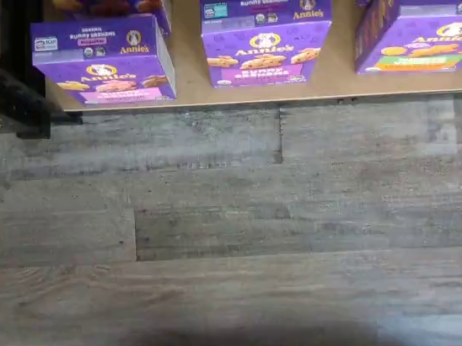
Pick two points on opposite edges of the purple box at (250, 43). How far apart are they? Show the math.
True size: about 13.7 cm
Edge pixels: (204, 43), (322, 43)
Size in pixels = 322 - 204 = 118 px
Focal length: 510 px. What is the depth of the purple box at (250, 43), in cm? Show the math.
Distance from the camera = focal length * true size / size in pixels = 510 * 13.7 / 118 = 59.2 cm
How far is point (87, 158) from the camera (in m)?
0.83
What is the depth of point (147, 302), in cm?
80.6
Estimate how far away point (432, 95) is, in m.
0.79
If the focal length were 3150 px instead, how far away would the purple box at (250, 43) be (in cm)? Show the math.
Distance from the camera = focal length * true size / size in pixels = 3150 * 13.7 / 118 = 365.7 cm
